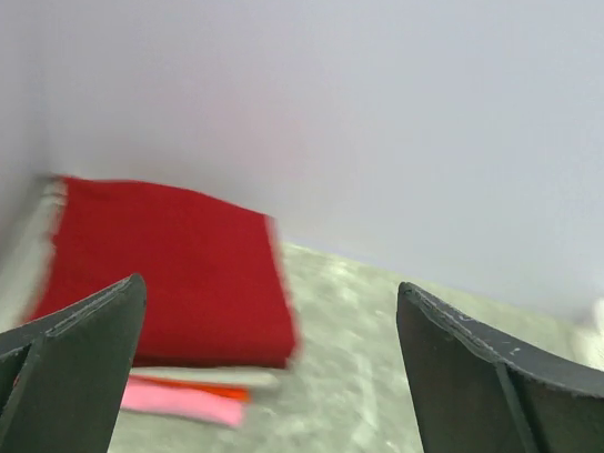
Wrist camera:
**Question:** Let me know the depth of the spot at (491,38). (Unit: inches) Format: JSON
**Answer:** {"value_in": 18.1}

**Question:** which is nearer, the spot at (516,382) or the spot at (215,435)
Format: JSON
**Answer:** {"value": "spot at (516,382)"}

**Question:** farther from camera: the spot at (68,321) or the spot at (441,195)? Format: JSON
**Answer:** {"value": "spot at (441,195)"}

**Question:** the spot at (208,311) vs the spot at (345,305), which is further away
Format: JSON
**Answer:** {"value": "spot at (345,305)"}

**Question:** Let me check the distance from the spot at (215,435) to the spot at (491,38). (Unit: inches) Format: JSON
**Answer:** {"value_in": 20.9}

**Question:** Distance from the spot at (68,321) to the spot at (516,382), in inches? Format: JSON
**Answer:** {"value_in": 3.7}

